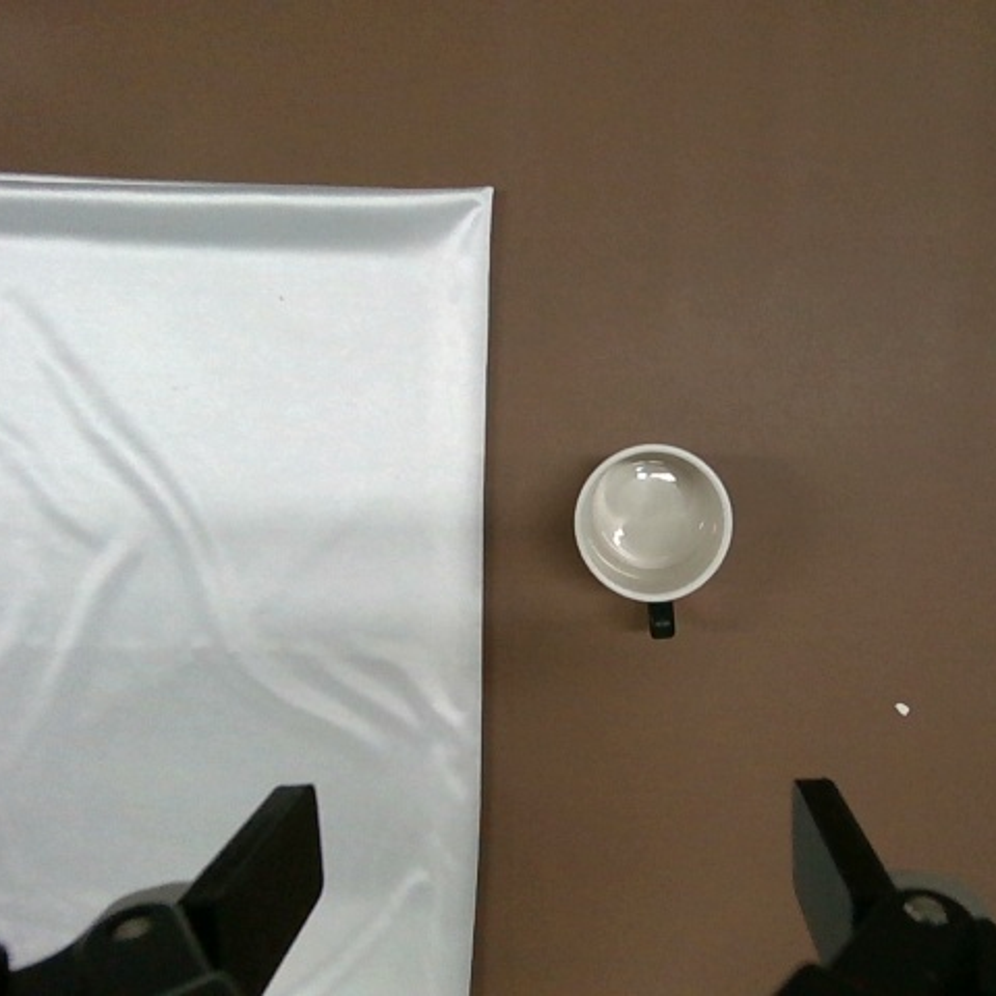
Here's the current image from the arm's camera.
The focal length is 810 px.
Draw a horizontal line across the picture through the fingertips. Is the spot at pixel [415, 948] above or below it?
In the picture, the spot at pixel [415, 948] is below the fingertips.
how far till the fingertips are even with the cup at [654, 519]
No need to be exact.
About 16 inches.
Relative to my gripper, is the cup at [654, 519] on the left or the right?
Easy: right.
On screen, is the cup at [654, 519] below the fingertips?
No.
